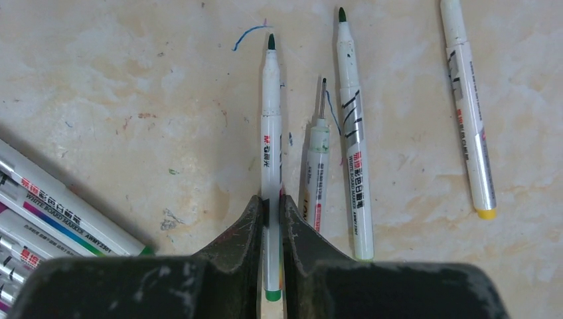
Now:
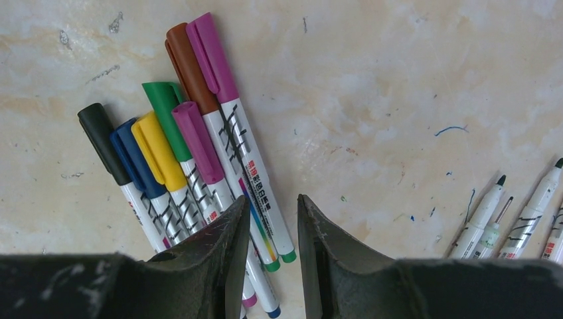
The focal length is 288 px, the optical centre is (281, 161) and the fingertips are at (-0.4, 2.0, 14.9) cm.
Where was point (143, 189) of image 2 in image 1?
out of view
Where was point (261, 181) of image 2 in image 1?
[51, 195]
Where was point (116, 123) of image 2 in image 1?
out of view
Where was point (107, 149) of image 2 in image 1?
out of view
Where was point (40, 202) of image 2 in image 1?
out of view
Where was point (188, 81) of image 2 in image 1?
out of view
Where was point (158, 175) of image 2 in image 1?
out of view
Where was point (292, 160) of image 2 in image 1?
[87, 156]
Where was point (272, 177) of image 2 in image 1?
[75, 185]
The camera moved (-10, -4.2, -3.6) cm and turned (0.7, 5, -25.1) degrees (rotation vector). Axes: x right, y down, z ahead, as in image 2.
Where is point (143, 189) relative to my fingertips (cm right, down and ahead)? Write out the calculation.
Match in image 1: out of view, so can't triangulate
Estimated depth: about 14.9 cm
Right of the camera = (x - centre x) * depth / focal length = (143 - 281) * 14.9 / 288 = -7.1 cm
Down from the camera = (y - centre y) * depth / focal length = (189 - 161) * 14.9 / 288 = 1.4 cm
From the fingertips = (right, down, depth) - fingertips = (-7.1, 1.4, 14.9) - (-0.4, 2.0, 14.9) = (-6.7, -0.6, 0.0) cm
Would closing now pinch that exact spot? no
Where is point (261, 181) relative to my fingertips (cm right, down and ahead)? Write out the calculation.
Match in image 1: (51, 195)
Lens distortion: small
With the camera's turn undone = (51, 195) rotated by (-0.7, -5, 25.1) degrees = (15, 87)
Parallax in x = 15 - 261 = -246 px
Pixels from centre = 15 - 281 = -266 px
Depth = (focal length * move right - pixels from centre * move ahead) / parallax = (288 * (-10) - (-266) * (-3.6)) / (-246) = (-2880 - 957.6) / (-246) = -3837.6 / (-246) = 15.6 cm
Right of the camera = (x - centre x) * depth / focal length = (261 - 281) * 15.6 / 288 = -1.1 cm
Down from the camera = (y - centre y) * depth / focal length = (181 - 161) * 15.6 / 288 = 1.1 cm
From the fingertips = (right, down, depth) - fingertips = (-1.1, 1.1, 15.6) - (-0.4, 2.0, 14.9) = (-0.7, -0.9, 0.7) cm
Would closing now pinch that exact spot? maybe
